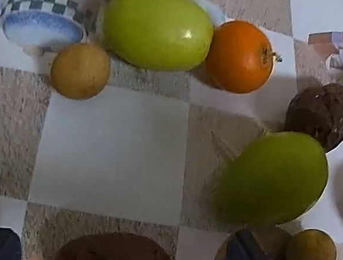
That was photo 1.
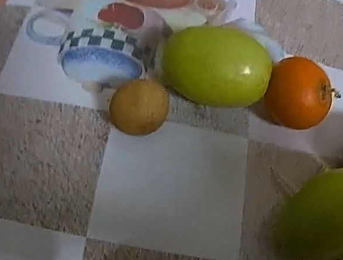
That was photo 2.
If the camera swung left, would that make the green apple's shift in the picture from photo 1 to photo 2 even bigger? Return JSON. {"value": "yes"}
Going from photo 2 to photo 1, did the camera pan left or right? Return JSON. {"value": "right"}
